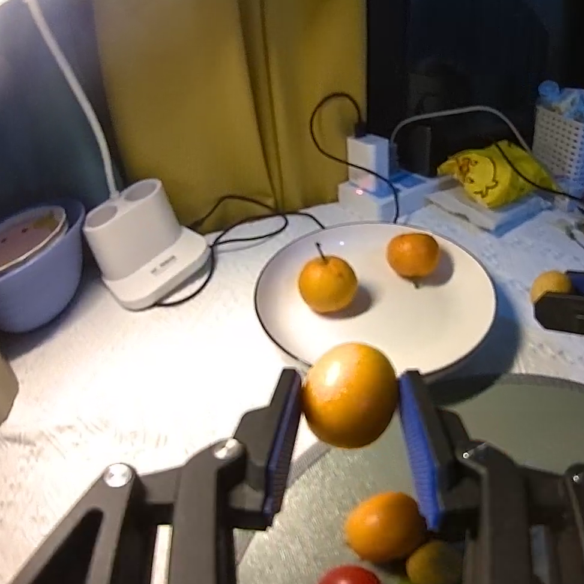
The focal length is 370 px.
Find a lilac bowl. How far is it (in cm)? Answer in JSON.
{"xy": [51, 288], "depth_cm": 24.0}
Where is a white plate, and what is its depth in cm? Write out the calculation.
Pixel: (428, 326)
Edges: (256, 285), (496, 308)
Size in the image = √((496 - 256)² + (308 - 285)²) = 241 px
Actual size ≈ 17.4 cm
Depth = focal length × actual size / size in the image = 370 × 17.4 / 241 = 26.7 cm
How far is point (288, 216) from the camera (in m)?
0.409
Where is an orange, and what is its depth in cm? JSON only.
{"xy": [352, 385], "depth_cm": 10.8}
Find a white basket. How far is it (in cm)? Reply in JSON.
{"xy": [572, 150], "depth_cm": 39.5}
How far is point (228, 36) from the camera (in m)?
0.247
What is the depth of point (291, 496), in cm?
16.9
